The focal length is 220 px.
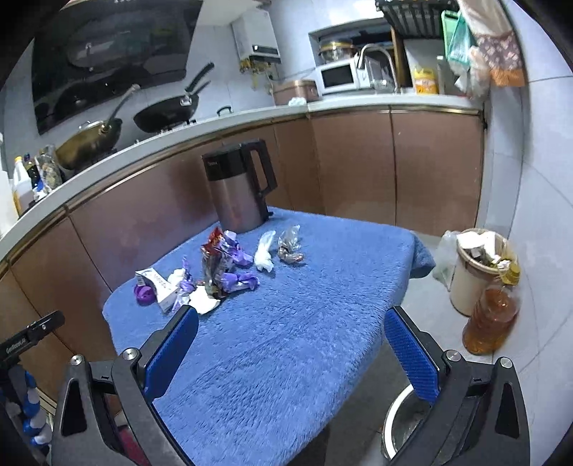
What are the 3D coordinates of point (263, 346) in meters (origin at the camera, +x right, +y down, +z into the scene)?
(-0.039, 0.145, 0.288)

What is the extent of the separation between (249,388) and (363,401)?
0.506 metres

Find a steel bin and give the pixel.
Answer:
(401,419)

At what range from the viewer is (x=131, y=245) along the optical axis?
1.683ft

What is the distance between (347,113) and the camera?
93.5 centimetres

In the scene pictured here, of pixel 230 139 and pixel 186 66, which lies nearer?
pixel 230 139

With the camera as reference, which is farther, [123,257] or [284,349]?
[123,257]

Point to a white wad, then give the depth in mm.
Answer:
(265, 251), 461 mm

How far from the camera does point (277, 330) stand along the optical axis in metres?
0.310

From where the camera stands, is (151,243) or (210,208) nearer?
(151,243)

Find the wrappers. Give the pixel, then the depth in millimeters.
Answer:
(222, 268), 401 millimeters

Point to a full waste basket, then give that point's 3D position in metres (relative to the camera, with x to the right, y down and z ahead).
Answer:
[476, 268], at (0.614, 0.082, 0.536)

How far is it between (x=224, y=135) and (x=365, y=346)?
75.9 centimetres

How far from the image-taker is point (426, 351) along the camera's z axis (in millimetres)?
69

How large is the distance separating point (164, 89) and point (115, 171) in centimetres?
84.8

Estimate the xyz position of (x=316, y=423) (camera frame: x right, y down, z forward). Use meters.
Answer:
(0.029, 0.199, 0.184)

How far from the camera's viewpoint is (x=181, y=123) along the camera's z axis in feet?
2.569

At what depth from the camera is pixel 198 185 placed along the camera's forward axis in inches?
26.17

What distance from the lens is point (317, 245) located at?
48.1 cm

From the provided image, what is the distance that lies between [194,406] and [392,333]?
26.8 cm

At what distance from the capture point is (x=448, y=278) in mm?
785
